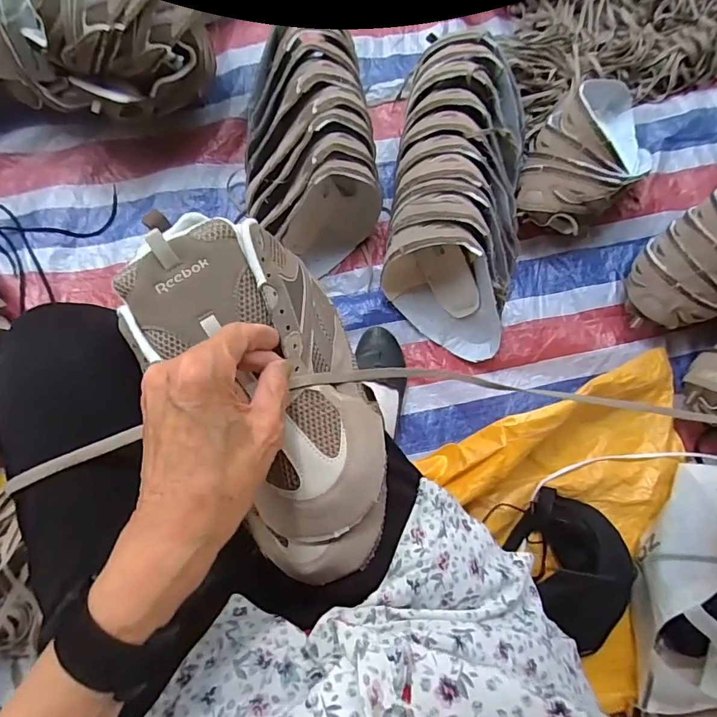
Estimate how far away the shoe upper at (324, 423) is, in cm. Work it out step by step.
Opposite edges: (152, 229), (369, 563)
Physical size ≈ 28.2 cm
Size in the image = √((369 − 152)² + (563 − 229)²) = 398 px
Focal length ≈ 450 px
Distance from the camera = focal length × physical size ÷ size in the image = 450 × 28.2 ÷ 398 = 31.9 cm
